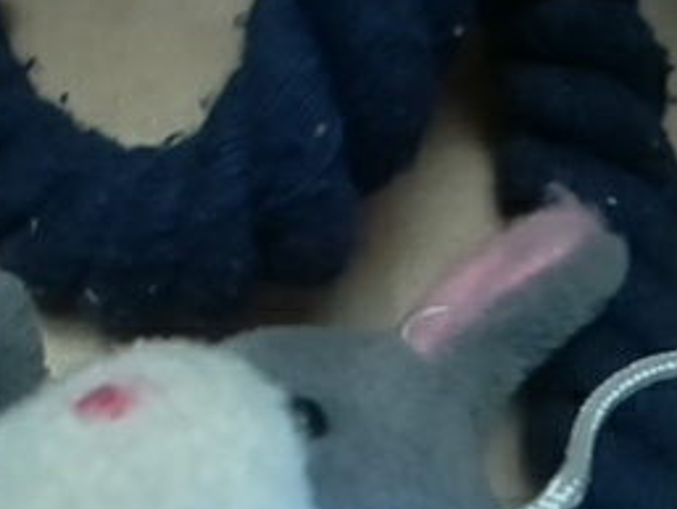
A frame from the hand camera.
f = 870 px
> What's the 3D distance pixel [314, 209] to pixel [219, 67]?
3.9 centimeters
> What's the 3D distance pixel [188, 35] to pixel [433, 135]?
3.0 centimeters
> What's the 3D distance pixel [212, 143] to pixel [651, 11]?
6.0 centimeters
